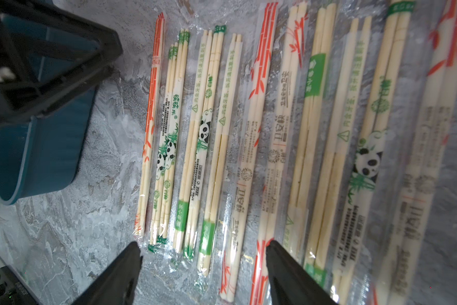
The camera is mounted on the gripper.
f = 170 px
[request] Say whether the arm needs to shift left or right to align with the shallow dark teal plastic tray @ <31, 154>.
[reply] left
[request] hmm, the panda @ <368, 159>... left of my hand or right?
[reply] right
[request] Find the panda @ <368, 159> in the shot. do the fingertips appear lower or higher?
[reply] lower
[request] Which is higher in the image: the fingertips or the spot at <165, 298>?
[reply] the fingertips
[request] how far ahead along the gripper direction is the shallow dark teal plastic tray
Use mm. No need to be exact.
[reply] 113
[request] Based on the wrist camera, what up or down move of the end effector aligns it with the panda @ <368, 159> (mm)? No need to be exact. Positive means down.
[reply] -37
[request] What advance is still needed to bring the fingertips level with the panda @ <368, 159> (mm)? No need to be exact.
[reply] 31
